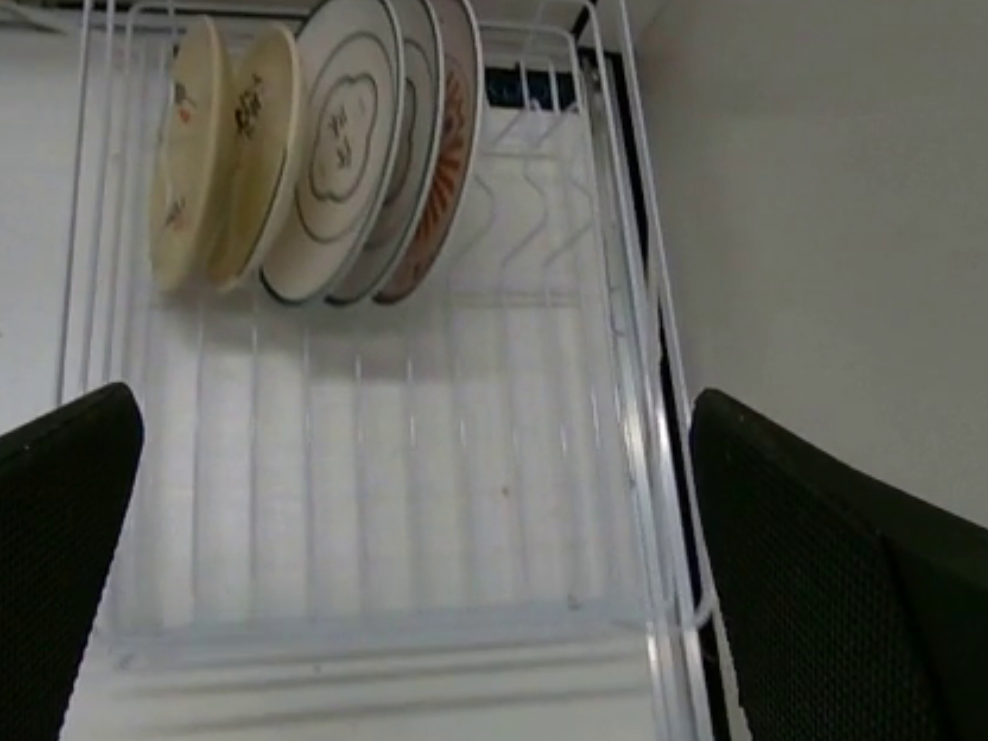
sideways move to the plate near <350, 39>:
Left 2 inches
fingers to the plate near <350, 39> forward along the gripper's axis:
14 inches
